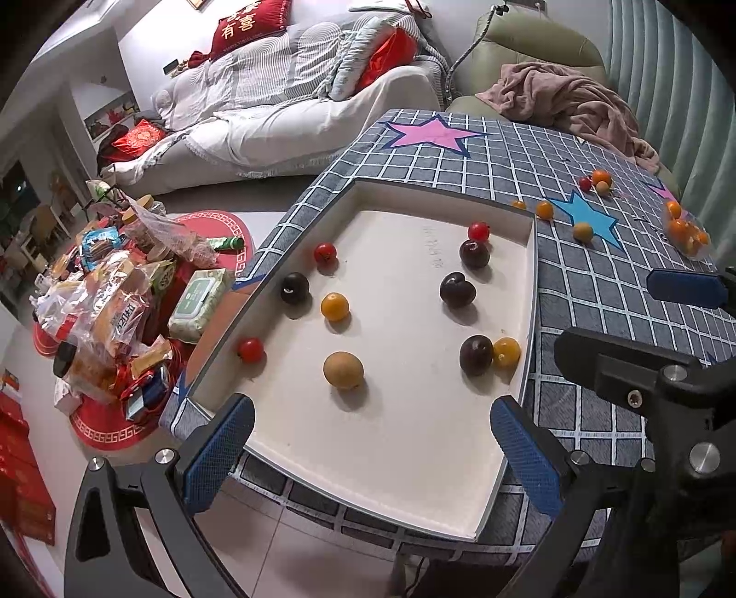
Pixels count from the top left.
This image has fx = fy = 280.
**Question:** How far from the spot at pixel (267, 528) is the spot at pixel (201, 436)? Use mm. A rough figure will do.
**Answer:** 827

**Question:** How far from the spot at pixel (386, 468) is the spot at pixel (382, 123)? Use mm. A rough figure will do.
**Answer:** 600

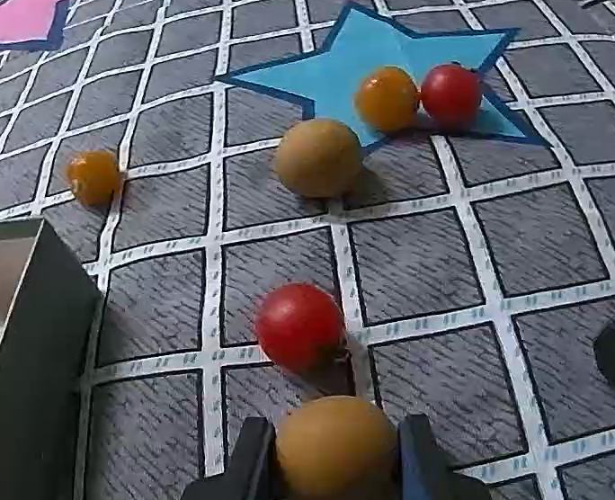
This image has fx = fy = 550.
**Question:** How far from the spot at pixel (282, 445) is the spot at pixel (230, 231)? Use mm. A rough figure will do.
**Answer:** 85

**Question:** How far from the spot at pixel (486, 97) is the spot at pixel (506, 250)? Use mm. A rough figure will do.
**Answer:** 77

